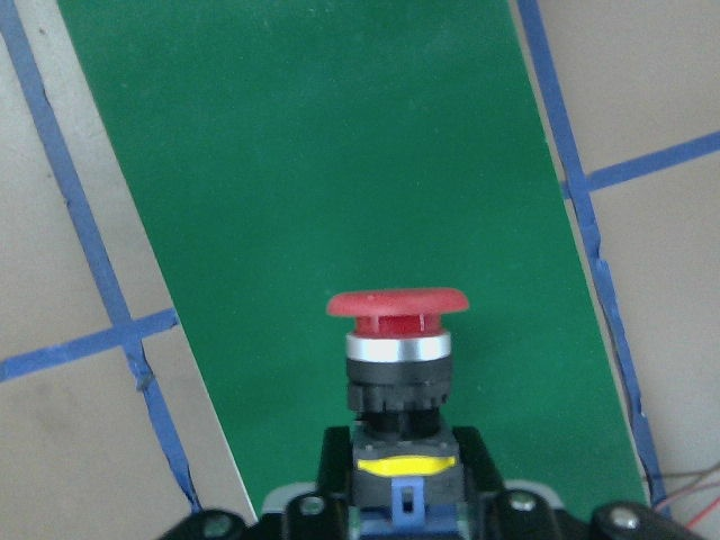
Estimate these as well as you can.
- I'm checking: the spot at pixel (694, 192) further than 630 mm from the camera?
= no
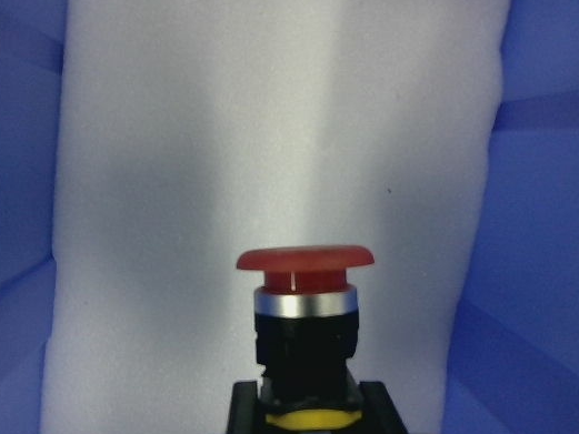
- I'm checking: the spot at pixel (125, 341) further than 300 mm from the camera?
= no
